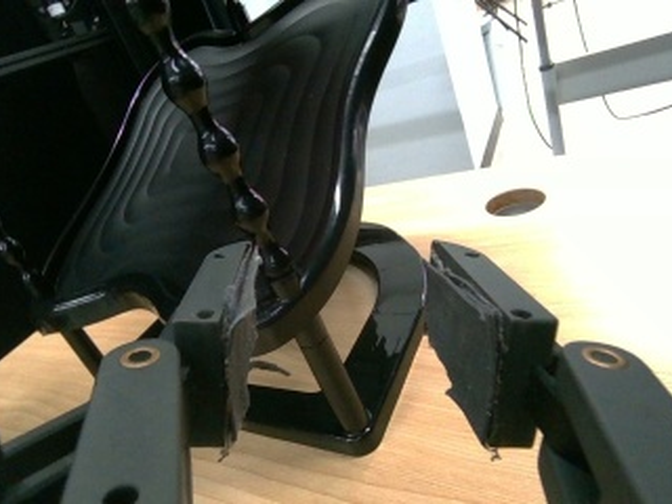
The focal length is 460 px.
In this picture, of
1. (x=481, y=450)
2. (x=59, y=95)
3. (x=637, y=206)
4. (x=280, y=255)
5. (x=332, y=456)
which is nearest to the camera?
(x=280, y=255)

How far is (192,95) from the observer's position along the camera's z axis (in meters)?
0.161

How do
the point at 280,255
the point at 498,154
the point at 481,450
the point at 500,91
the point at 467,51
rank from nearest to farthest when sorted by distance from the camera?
the point at 280,255
the point at 481,450
the point at 467,51
the point at 498,154
the point at 500,91

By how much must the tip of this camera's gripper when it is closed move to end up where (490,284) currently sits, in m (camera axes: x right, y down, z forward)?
(0.028, -0.002, -0.026)

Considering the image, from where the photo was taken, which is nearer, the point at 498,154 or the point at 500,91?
the point at 498,154

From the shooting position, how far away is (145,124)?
1.309 ft

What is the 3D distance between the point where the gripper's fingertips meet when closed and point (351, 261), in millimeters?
303

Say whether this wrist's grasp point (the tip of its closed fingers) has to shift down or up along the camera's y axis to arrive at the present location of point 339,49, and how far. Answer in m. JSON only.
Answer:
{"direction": "up", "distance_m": 0.137}

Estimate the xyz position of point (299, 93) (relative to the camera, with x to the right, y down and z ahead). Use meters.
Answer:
(-0.024, -0.102, 0.291)

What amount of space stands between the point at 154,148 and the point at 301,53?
0.492 ft

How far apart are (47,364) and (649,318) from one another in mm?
532

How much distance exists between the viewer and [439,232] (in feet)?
1.366

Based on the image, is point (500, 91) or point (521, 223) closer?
point (521, 223)

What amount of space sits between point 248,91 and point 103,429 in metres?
0.311

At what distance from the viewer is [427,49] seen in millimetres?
1599

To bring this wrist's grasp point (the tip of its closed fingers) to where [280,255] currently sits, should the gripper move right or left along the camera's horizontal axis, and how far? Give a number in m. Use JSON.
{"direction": "left", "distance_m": 0.024}

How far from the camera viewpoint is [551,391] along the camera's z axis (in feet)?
0.237

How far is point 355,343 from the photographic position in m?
0.307

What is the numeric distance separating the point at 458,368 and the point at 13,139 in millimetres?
1314

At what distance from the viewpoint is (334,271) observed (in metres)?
0.215

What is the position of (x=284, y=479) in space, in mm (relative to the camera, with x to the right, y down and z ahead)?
(-29, 127, 250)

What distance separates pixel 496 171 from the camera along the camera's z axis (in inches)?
18.79

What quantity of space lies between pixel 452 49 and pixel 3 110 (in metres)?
1.423

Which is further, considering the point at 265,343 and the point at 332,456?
the point at 332,456

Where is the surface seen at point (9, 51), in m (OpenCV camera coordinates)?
(-0.884, -0.545, 1.161)

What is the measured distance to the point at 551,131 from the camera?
1.643 meters

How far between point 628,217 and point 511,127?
82.95 inches
